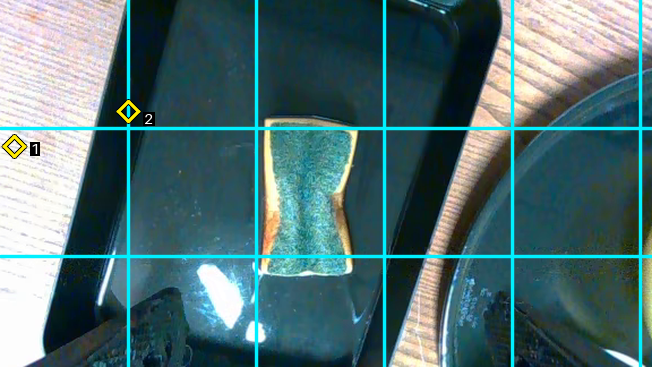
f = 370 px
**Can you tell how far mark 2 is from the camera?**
20.7 centimetres

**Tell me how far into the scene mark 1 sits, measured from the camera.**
22.3 centimetres

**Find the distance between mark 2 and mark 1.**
8.0 centimetres

